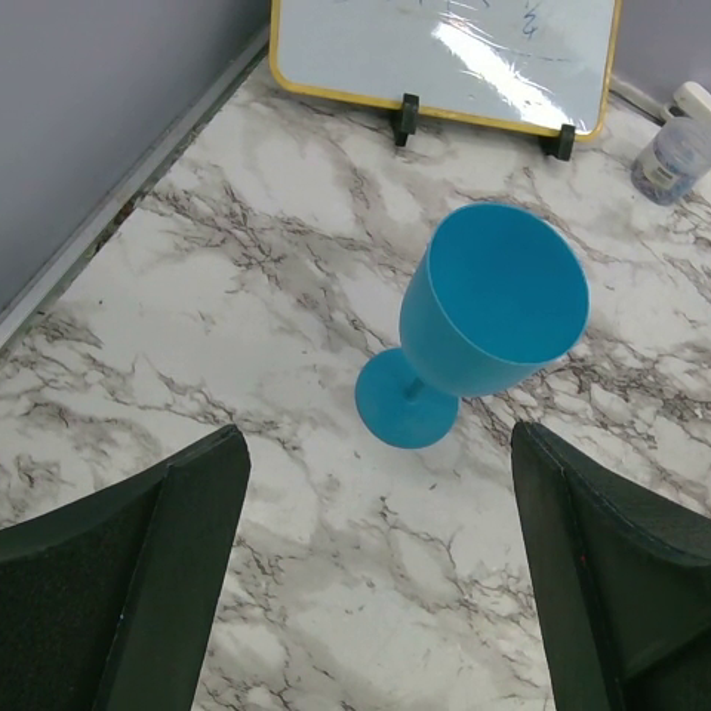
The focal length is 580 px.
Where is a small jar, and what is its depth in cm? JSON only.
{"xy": [683, 151], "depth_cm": 51.4}
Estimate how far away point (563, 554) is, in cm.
10.5
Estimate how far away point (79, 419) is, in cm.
34.6
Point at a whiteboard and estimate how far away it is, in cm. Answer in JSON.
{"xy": [522, 65], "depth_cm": 49.5}
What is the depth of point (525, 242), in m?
0.290
